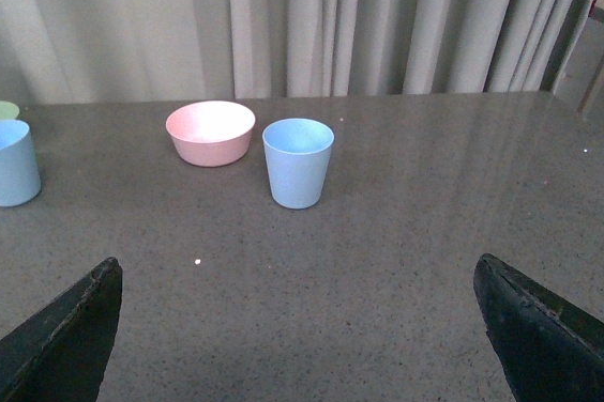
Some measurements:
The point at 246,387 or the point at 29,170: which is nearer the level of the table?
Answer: It's the point at 246,387.
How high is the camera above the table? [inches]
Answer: It's 12.2 inches up.
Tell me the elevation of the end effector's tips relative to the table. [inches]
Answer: I'd estimate 9.2 inches.
